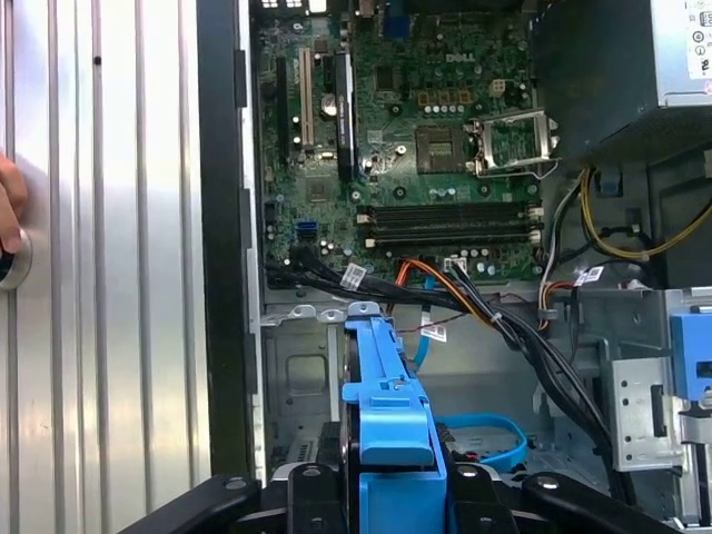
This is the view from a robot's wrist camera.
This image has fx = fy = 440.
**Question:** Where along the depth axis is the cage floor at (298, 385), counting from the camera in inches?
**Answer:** Approximately 15.4 inches.

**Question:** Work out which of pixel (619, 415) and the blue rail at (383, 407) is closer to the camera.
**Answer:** The blue rail at (383, 407).

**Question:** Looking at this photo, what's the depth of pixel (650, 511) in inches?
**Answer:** Approximately 10.1 inches.

